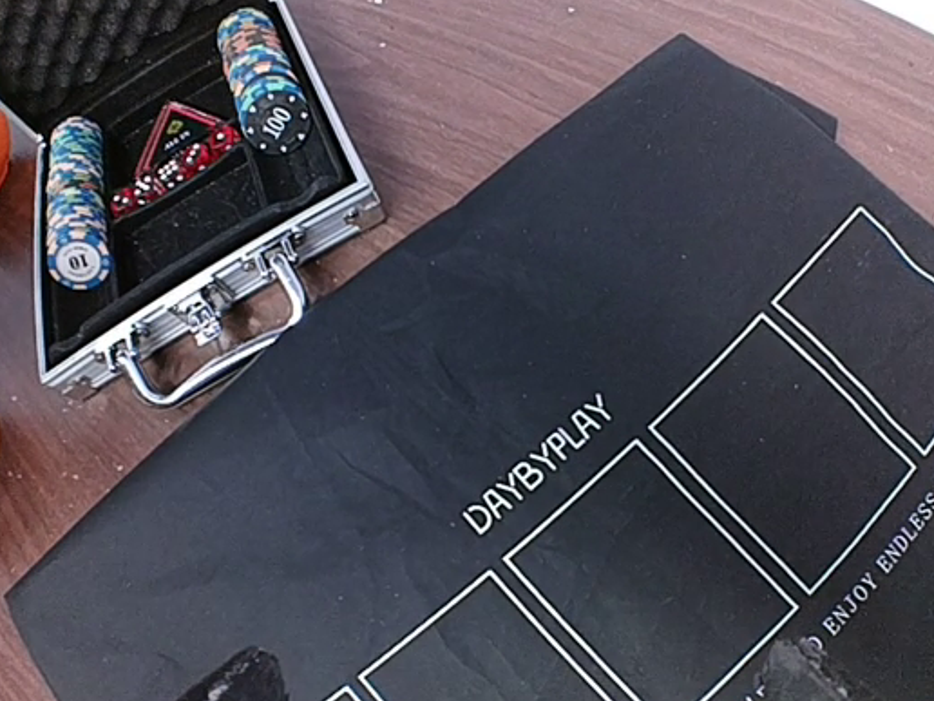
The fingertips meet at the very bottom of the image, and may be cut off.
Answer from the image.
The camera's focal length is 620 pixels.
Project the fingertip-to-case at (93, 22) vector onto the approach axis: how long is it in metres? 0.296 metres
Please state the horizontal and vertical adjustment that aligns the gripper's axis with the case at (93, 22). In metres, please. left: 0.278 metres / up: 0.172 metres
